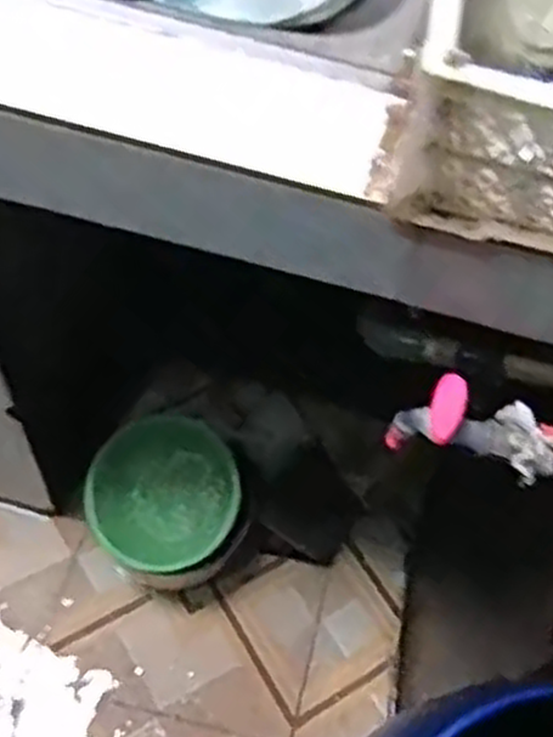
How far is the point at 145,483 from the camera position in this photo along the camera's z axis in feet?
4.475

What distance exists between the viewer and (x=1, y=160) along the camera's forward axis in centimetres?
75.5

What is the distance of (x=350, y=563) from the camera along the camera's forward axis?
4.746ft

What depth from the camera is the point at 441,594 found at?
1.347 meters

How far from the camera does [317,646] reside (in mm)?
1385

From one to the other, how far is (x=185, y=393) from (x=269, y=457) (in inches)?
7.61

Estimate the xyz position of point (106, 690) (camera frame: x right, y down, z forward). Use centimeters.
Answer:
(-26.0, 49.7, 134.0)

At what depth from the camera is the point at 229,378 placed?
61.84 inches

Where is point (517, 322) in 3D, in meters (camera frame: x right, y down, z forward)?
(0.188, -0.033, 0.692)

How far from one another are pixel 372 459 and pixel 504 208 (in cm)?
98.4

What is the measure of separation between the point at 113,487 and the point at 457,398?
77.2 cm

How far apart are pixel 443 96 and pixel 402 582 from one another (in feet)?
3.382

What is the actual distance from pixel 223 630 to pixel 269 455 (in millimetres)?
344

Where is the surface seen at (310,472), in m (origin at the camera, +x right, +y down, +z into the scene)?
(0.057, 0.176, 1.442)

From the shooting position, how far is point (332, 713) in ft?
4.398

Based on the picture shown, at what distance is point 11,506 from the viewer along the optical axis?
146.9 cm

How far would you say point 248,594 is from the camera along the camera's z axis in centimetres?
141.2
